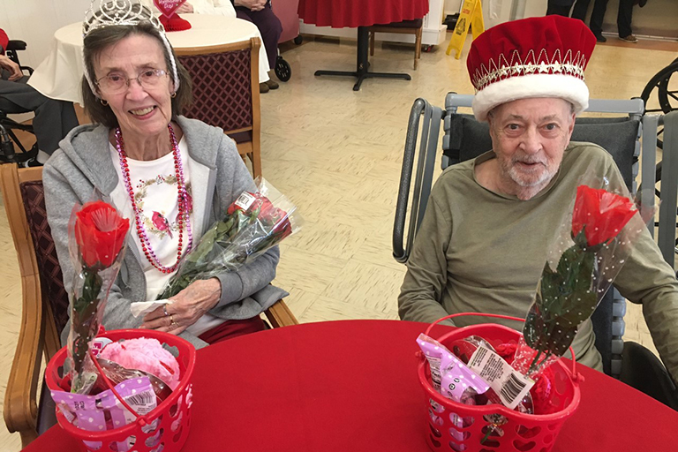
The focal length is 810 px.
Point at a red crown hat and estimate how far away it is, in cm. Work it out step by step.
Location: (531, 62)
Edge pixels: (470, 75), (595, 45)
Apparent span = sqrt((595 - 470)**2 + (75 - 45)**2) = 129 px
Actual span ~ 24.5 cm
Distance from the camera = focal length * actual span / apparent span = 810 * 24.5 / 129 = 153.8 cm
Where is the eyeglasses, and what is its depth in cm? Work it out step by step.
Location: (124, 80)
Edge pixels: (98, 85), (167, 74)
Apparent span = sqrt((167 - 98)**2 + (85 - 74)**2) = 70 px
Actual span ~ 13.9 cm
Distance from the camera = focal length * actual span / apparent span = 810 * 13.9 / 70 = 160.8 cm
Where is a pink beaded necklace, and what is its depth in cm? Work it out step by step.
Location: (139, 212)
Edge pixels: (117, 127), (174, 270)
Apparent span = sqrt((174 - 117)**2 + (270 - 127)**2) = 154 px
Actual span ~ 31.9 cm
Distance from the camera = focal length * actual span / apparent span = 810 * 31.9 / 154 = 167.8 cm
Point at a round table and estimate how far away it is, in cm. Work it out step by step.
Location: (71, 51)
Edge pixels: (33, 72), (256, 28)
Apparent span = sqrt((256 - 33)**2 + (72 - 28)**2) = 227 px
Actual span ~ 82.2 cm
Distance from the camera = focal length * actual span / apparent span = 810 * 82.2 / 227 = 293.3 cm
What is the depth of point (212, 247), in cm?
161.8
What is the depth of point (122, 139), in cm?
168.4
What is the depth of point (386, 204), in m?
3.161
